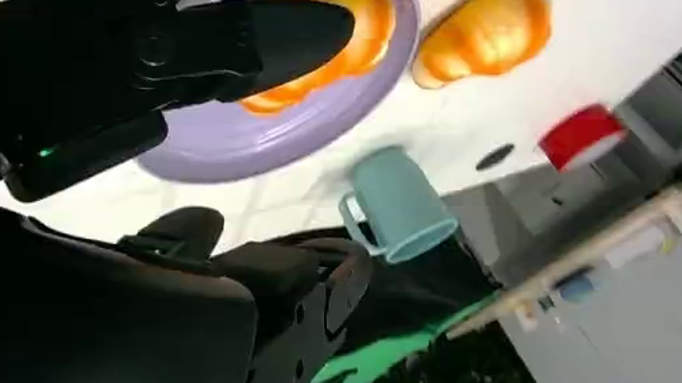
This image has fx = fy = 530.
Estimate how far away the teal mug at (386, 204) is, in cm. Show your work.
True size ≈ 10.9 cm
Edge pixels: (358, 163), (420, 253)
Apparent size = sqrt((420 - 358)^2 + (253 - 163)^2) = 109 px
Distance = focal length * true size / apparent size = 530 * 10.9 / 109 = 53.0 cm
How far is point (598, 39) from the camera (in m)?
0.519
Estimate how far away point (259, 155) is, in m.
0.395
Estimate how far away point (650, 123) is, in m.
1.604
